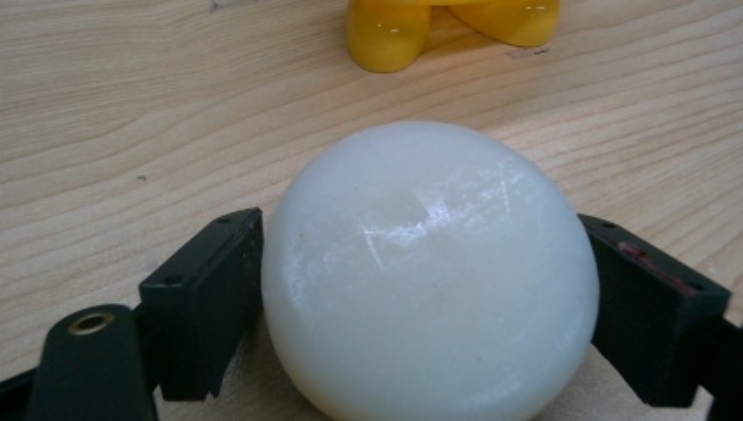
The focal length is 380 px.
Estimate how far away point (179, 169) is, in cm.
11.9
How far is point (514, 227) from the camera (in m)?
0.069
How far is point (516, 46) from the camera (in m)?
0.155
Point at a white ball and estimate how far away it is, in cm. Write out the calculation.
Pixel: (431, 279)
Endpoints: (263, 271), (594, 271)
Size in pixels = 594 - 263 = 331 px
Actual size ≈ 6.1 cm
Distance from the camera = focal length * actual size / size in pixels = 380 * 6.1 / 331 = 7.0 cm
